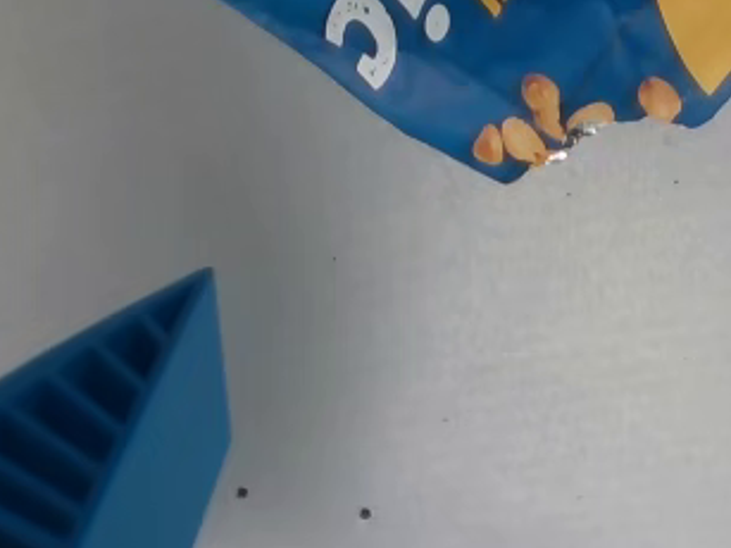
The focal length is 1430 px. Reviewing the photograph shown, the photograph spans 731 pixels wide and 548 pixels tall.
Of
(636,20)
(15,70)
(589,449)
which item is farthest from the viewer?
(589,449)

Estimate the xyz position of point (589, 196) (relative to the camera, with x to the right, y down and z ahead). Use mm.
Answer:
(59, -20, 375)

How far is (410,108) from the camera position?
0.344 m

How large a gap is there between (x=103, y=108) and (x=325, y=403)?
3.96 inches

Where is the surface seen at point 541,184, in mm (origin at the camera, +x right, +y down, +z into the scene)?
(46, -24, 375)

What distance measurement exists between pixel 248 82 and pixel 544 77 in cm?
8.0

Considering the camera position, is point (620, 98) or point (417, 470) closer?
point (620, 98)

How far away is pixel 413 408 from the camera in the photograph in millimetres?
406

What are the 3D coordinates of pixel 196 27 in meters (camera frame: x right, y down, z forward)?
(-0.042, -0.061, 0.365)

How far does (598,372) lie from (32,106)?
16.5cm

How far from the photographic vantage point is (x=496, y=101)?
13.29 inches

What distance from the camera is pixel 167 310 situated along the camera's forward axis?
0.475ft

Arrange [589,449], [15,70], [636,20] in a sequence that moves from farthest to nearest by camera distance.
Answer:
1. [589,449]
2. [15,70]
3. [636,20]

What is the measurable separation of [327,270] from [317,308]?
1.2cm

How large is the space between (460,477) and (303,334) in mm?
63

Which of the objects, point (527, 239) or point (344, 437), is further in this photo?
point (344, 437)

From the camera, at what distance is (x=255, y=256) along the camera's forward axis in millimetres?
390

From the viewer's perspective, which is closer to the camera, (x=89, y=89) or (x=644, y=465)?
(x=89, y=89)

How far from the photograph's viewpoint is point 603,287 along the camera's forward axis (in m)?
0.385

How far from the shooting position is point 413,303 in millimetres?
392

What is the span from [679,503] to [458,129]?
14.1cm

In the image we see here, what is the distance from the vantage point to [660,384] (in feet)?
1.300

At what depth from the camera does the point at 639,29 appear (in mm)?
323
